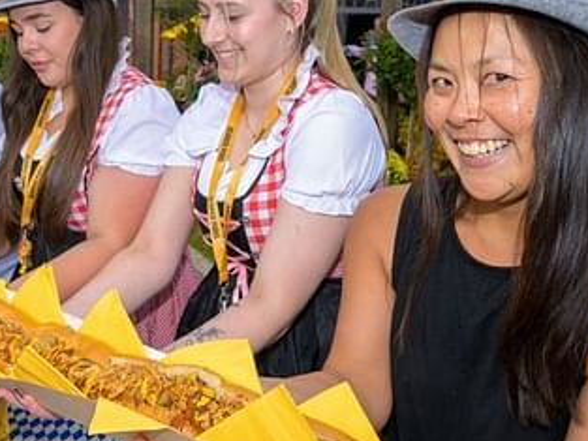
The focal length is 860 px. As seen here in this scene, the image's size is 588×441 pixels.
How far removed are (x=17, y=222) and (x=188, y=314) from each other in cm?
61

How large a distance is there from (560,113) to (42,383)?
31.1 inches

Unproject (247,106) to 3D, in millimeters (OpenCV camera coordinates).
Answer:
(-103, -248, 1872)

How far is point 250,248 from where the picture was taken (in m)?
1.81

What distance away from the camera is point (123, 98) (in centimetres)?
212

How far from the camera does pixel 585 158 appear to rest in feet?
3.90

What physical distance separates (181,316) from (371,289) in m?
0.77

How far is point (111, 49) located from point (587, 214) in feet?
4.53

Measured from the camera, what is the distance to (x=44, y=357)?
4.02 feet

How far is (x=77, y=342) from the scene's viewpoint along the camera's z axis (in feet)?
4.14

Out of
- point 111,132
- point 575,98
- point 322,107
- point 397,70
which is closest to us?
point 575,98

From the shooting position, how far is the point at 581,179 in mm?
1192

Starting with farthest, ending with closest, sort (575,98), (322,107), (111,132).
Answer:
(111,132) > (322,107) > (575,98)

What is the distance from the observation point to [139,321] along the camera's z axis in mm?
2092

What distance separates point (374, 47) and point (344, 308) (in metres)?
4.05

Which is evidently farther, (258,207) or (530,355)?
(258,207)

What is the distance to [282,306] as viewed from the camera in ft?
5.46

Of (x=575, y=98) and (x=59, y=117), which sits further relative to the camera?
(x=59, y=117)

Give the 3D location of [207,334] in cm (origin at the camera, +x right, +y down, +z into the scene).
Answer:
(-16, 22, 162)

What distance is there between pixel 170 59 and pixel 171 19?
3.76ft

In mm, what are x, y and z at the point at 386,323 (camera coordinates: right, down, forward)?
(152, 174, 1488)

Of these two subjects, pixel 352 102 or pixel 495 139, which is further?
pixel 352 102

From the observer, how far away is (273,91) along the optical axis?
182 centimetres
